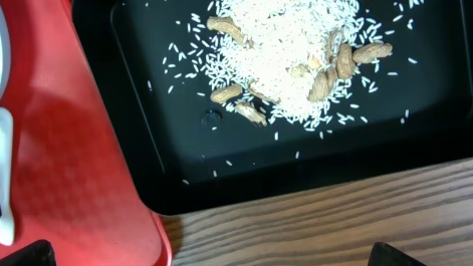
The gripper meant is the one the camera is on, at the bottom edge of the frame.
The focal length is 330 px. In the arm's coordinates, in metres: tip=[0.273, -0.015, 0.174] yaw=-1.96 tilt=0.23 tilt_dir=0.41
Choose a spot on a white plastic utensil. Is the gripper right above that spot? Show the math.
White plastic utensil: pixel (3, 230)
Going straight down, the gripper lands at: (249, 123)
Offset right in the picture ≈ -0.257 m
Offset up in the picture ≈ -0.129 m
Picture right, in the arm's axes = (cos(yaw), sin(yaw)) = (cos(-1.96), sin(-1.96)) = (-0.379, -0.925)
Picture up, in the arm's axes = (-sin(yaw), cos(yaw)) = (0.925, -0.379)
Move = offset right × picture right + offset up × picture up = -0.257 × (-0.379, -0.925) + (-0.129) × (0.925, -0.379) = (-0.022, 0.287) m
Goal = tip + move = (0.273, -0.015) + (-0.022, 0.287) = (0.251, 0.272) m
Length of the move = √((-0.022)² + 0.287²) = 0.288 m
Lined up (within 0.02 m)? 0.288 ≥ 0.02, so no
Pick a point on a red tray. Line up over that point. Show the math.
Red tray: pixel (78, 208)
Going straight down, the gripper lands at: (249, 123)
Offset right in the picture ≈ -0.166 m
Offset up in the picture ≈ -0.095 m
Picture right, in the arm's axes = (cos(yaw), sin(yaw)) = (cos(-1.96), sin(-1.96)) = (-0.379, -0.925)
Picture up, in the arm's axes = (-sin(yaw), cos(yaw)) = (0.925, -0.379)
Move = offset right × picture right + offset up × picture up = -0.166 × (-0.379, -0.925) + (-0.095) × (0.925, -0.379) = (-0.025, 0.190) m
Goal = tip + move = (0.273, -0.015) + (-0.025, 0.190) = (0.248, 0.175) m
Length of the move = √((-0.025)² + 0.190²) = 0.192 m
Lined up before moving (within 0.02 m)? 0.192 ≥ 0.02, so no
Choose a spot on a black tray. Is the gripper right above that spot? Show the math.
Black tray: pixel (462, 91)
Going straight down, the gripper lands at: (249, 123)
Offset right in the picture ≈ 0.152 m
Offset up in the picture ≈ 0.030 m
Picture right, in the arm's axes = (cos(yaw), sin(yaw)) = (cos(-1.96), sin(-1.96)) = (-0.379, -0.925)
Picture up, in the arm's axes = (-sin(yaw), cos(yaw)) = (0.925, -0.379)
Move = offset right × picture right + offset up × picture up = 0.152 × (-0.379, -0.925) + 0.030 × (0.925, -0.379) = (-0.030, -0.152) m
Goal = tip + move = (0.273, -0.015) + (-0.030, -0.152) = (0.243, -0.167) m
Length of the move = √((-0.030)² + (-0.152)²) = 0.155 m
Lined up (within 0.02 m)? 0.155 ≥ 0.02, so no
